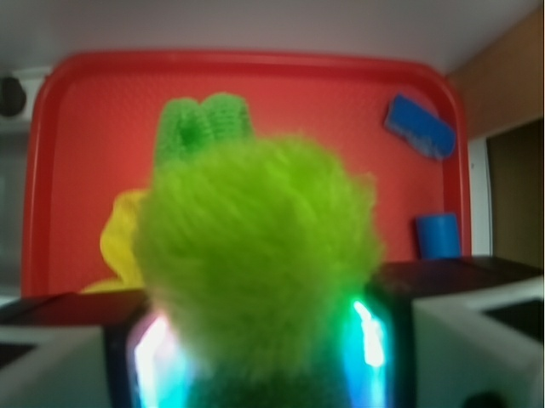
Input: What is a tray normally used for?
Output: A tray is normally used for holding or carrying things.
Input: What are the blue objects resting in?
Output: The blue objects are in the red tray.
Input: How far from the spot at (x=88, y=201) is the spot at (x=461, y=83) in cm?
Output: Roughly 37.8 centimeters.
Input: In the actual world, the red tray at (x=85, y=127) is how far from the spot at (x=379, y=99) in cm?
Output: Roughly 28.8 centimeters.
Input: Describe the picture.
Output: A gripper holds a fuzzy bright green object above a red tray containing two blue objects, with something yellow and something knitted-looking and green also in view.
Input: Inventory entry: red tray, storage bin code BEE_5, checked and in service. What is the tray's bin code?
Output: The tray's storage bin code is BEE_5.
